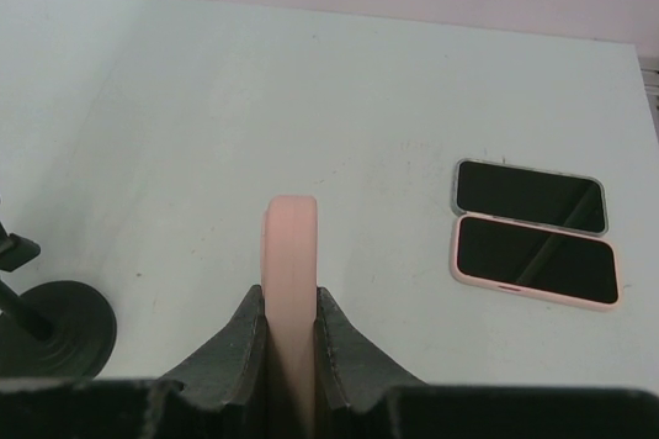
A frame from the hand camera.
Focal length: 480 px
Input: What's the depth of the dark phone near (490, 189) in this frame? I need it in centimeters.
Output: 50.1 centimeters
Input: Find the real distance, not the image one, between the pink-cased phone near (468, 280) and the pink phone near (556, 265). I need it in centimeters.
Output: 8.5 centimeters
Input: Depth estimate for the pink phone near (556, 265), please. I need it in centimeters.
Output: 45.1 centimeters
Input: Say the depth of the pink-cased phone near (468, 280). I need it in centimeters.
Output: 45.0 centimeters
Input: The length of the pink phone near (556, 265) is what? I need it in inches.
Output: 6.0 inches
